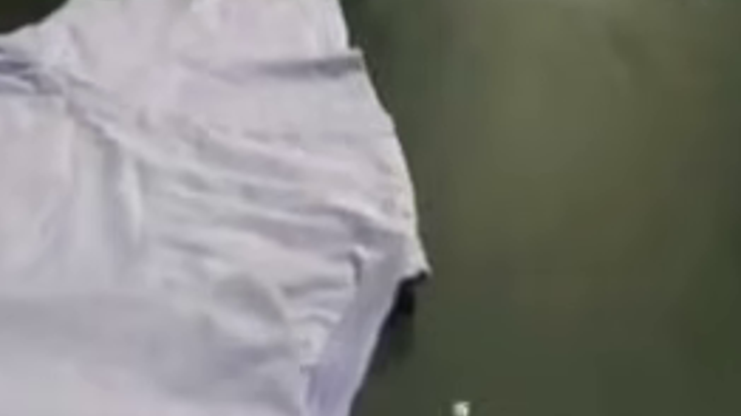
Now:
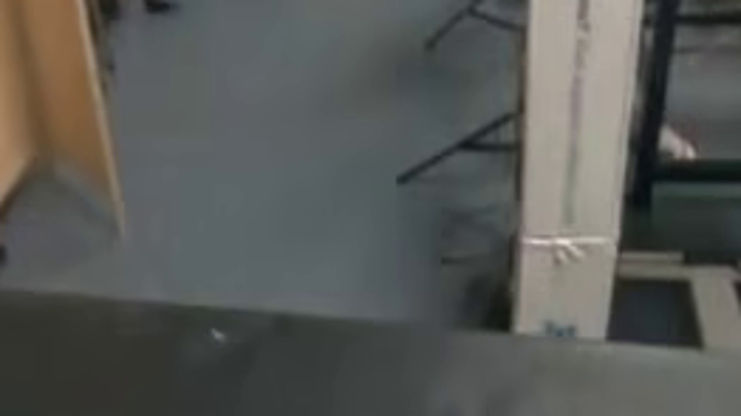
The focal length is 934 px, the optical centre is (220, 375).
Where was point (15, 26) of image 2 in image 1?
out of view
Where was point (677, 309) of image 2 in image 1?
hidden
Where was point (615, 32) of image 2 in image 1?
out of view
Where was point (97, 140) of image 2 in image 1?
out of view
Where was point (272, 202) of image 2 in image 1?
out of view
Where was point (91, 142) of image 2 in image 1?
out of view
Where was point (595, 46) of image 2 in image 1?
out of view
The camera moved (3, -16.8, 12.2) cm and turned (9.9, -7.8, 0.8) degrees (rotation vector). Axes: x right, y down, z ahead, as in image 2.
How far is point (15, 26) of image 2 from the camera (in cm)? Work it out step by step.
Same point in image 1: out of view, so can't triangulate
Depth by eye ≈ 233.3 cm
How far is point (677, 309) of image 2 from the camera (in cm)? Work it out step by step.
Same point in image 1: hidden, so can't triangulate
Depth by eye ≈ 180.3 cm
